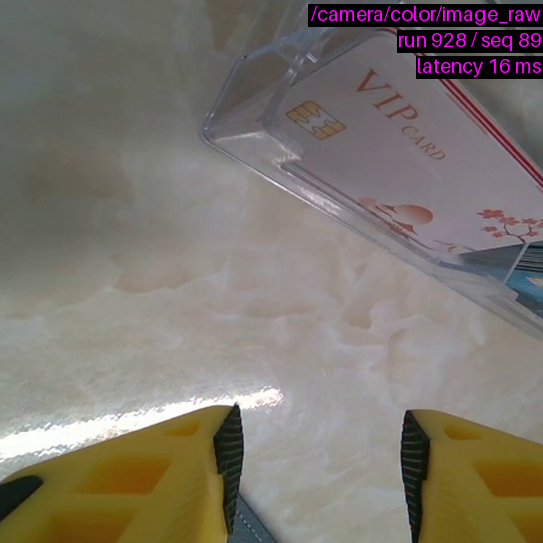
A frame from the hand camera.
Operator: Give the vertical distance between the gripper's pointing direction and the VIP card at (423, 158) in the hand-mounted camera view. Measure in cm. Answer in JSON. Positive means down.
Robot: {"down_cm": -4.5}
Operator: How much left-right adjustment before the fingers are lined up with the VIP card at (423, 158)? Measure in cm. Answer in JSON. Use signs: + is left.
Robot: {"left_cm": -2.3}
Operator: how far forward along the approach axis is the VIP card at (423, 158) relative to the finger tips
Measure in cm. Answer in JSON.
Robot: {"result_cm": 3.8}
